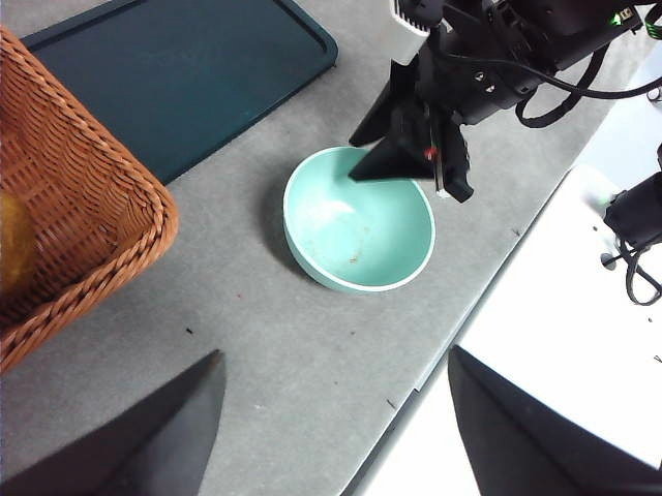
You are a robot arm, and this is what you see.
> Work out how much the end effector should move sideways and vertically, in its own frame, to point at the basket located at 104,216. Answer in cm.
Left 16.4 centimetres / down 2.3 centimetres
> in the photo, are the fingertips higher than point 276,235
No
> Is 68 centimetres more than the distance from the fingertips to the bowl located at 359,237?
Yes
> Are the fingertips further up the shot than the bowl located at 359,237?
No
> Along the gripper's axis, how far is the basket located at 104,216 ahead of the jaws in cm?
21.1 centimetres
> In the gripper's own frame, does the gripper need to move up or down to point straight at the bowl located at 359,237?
Down
